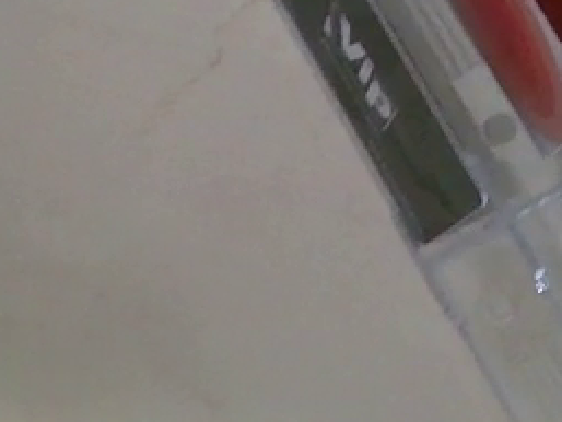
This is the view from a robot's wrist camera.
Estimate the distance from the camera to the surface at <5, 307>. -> Around 27.3 cm
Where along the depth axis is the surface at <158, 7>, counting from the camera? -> Around 24.8 cm
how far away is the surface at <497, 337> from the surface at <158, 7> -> Around 13.2 cm
